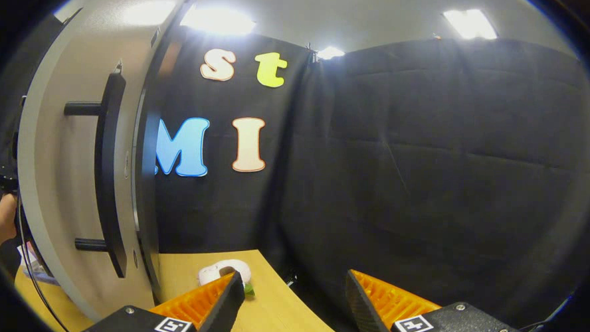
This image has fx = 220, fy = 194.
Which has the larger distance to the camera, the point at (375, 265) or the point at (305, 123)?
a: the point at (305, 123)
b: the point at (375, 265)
a
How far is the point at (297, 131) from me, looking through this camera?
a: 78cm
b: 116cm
b
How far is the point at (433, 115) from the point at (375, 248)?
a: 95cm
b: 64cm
b
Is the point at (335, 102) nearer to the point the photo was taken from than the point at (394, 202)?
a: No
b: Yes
a
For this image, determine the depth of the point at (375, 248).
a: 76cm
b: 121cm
a
